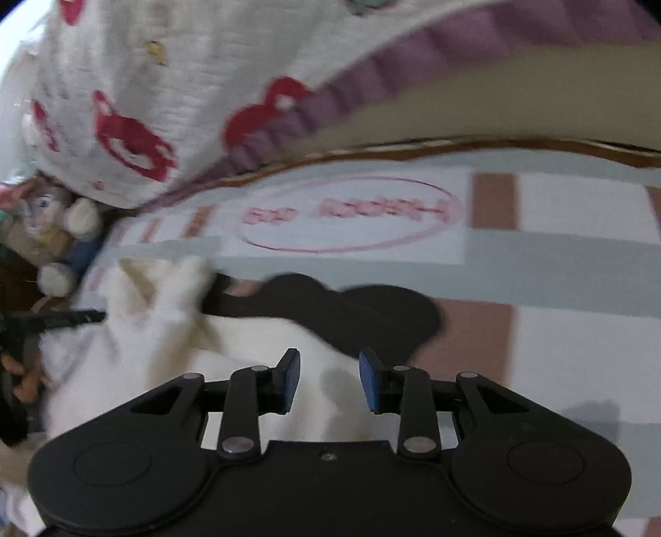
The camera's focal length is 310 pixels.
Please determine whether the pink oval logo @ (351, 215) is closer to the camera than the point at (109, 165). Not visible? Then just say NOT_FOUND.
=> yes
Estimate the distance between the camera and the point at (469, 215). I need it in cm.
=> 23.5 cm
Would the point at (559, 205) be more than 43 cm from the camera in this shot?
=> no
